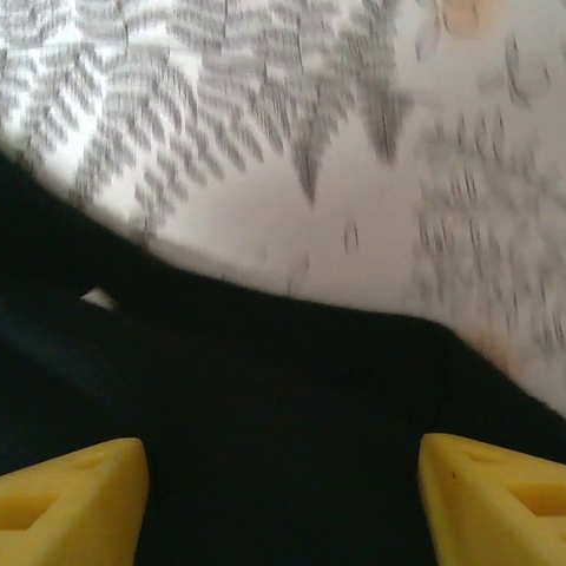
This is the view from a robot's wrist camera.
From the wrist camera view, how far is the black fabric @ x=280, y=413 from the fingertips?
9 mm
